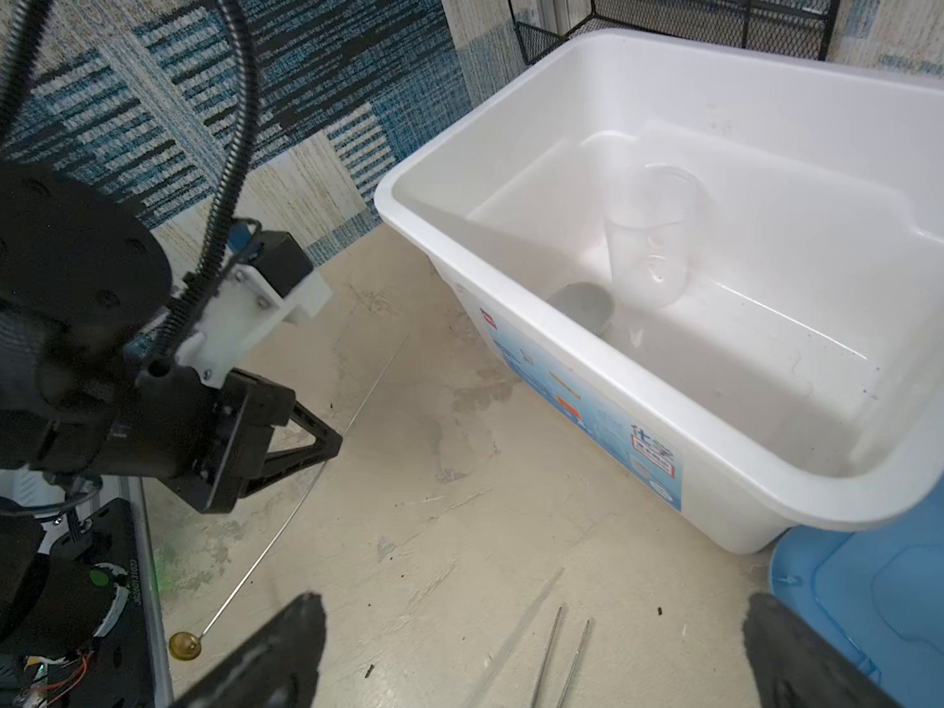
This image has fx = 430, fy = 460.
sideways offset the metal tweezers at pixel (538, 684) vs gripper
Report lengths in m. Return JSON. Use signs: + is right.
=> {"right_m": 0.004}
how far do I still have to push forward to be even with the metal tweezers at pixel (538, 684)
Report lengths in m. Return JSON.
=> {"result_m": 0.101}
So is the rod at pixel (232, 595) left of the fingers, or right of them? Return JSON.
=> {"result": "left"}
fingertips to the rod at pixel (232, 595), forward component along the gripper's axis only, in m? Return JSON.
=> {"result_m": 0.180}
how much up/down does the arm need to go, in the gripper's own frame, to face the metal tweezers at pixel (538, 684) straight on
Report lengths in m. Return JSON. Count down as positive.
=> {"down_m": 0.196}
